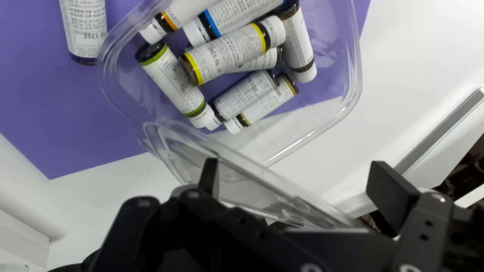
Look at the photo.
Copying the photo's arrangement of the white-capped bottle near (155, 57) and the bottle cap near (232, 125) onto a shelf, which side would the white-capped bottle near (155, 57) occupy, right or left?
left
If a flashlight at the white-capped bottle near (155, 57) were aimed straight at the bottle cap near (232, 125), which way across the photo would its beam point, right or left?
right
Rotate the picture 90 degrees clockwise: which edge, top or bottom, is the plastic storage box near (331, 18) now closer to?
bottom
